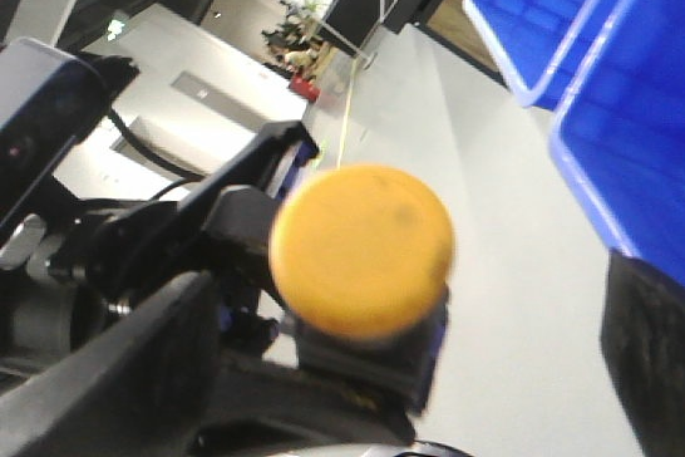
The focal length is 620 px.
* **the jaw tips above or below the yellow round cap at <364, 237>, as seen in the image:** below
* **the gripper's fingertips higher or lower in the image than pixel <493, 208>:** lower
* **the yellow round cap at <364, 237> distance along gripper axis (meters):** 0.011
